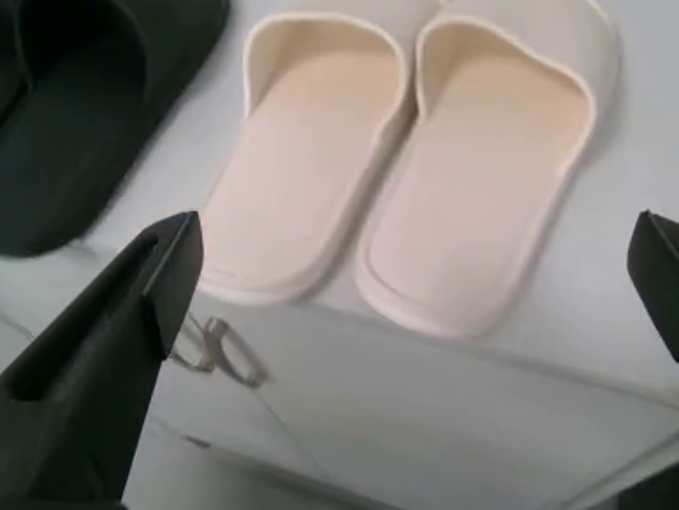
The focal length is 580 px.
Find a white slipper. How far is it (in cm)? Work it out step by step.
Position in the image: (472, 153)
Opposite edges: (418, 120), (563, 189)
Apparent size = sqrt((563 - 418)^2 + (189 - 120)^2) = 161 px
Physical size: about 9.6 cm
Depth = focal length * physical size / apparent size = 580 * 9.6 / 161 = 34.6 cm
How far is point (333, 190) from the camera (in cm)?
33.2
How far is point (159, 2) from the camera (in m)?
0.35
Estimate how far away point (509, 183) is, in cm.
33.4
